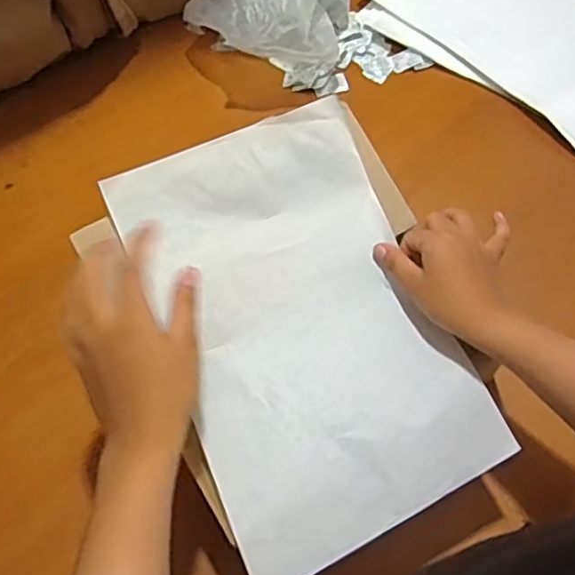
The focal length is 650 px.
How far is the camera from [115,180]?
0.548 metres

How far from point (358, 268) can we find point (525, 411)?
207mm

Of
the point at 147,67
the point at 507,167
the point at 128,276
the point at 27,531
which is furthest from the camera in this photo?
the point at 147,67

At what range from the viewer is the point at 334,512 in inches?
19.90

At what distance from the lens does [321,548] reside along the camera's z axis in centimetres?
49.8

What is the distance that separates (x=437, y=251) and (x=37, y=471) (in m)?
0.411

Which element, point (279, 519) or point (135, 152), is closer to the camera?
point (279, 519)

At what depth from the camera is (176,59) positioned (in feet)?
2.639

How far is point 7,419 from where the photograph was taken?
658 mm

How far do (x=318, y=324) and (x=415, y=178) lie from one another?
27.3cm

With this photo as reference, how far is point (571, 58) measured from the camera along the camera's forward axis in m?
0.769

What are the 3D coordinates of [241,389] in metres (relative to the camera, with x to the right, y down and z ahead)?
(-0.033, 0.076, 0.543)

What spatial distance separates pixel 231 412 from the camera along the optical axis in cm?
53.7

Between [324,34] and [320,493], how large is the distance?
49.2cm

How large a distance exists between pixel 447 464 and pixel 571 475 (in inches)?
6.24

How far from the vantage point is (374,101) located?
0.778m

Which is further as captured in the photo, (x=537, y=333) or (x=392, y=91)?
(x=392, y=91)

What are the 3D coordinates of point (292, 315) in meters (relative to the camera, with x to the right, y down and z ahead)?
(0.007, 0.021, 0.561)

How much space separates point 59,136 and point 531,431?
605 mm

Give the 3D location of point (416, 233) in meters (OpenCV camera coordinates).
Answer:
(0.112, -0.048, 0.552)

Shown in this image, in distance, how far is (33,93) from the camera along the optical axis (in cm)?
80.9

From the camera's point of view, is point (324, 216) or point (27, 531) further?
point (27, 531)

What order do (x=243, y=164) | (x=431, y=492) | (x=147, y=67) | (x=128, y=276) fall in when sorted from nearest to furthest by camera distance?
(x=128, y=276), (x=431, y=492), (x=243, y=164), (x=147, y=67)
